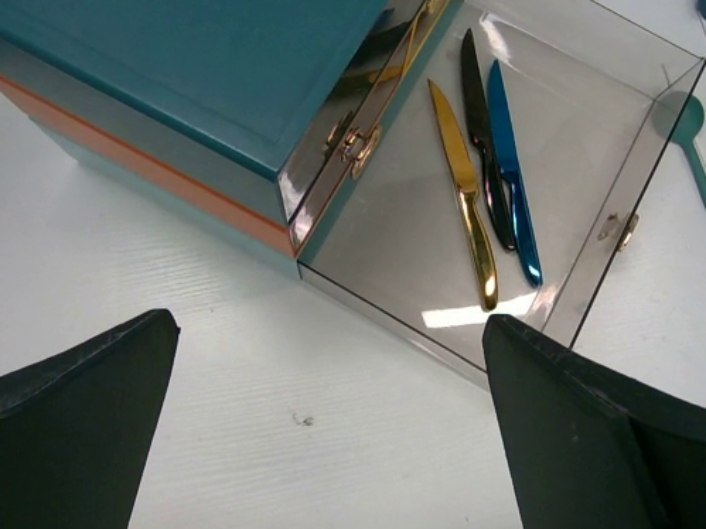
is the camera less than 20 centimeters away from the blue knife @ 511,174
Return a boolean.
False

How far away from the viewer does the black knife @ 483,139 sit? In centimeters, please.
49.3 centimeters

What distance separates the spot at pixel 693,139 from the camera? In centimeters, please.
50.1 centimeters

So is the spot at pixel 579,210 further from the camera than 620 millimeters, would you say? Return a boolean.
False

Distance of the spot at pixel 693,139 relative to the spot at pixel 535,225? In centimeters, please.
17.3 centimeters

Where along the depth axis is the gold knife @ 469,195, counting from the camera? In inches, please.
18.9 inches

